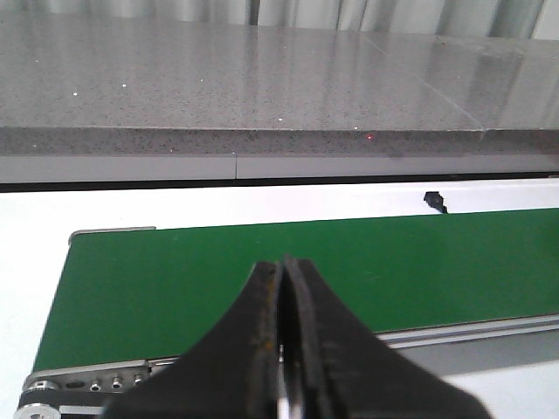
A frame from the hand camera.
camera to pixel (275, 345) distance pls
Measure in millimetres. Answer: 82 mm
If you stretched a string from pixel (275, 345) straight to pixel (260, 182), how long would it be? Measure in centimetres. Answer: 57.2 cm
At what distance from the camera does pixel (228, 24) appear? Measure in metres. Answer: 1.111 m
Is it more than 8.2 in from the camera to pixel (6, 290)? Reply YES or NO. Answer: YES
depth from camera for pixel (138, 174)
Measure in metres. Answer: 0.609 m
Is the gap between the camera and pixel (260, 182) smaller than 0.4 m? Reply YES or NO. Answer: NO
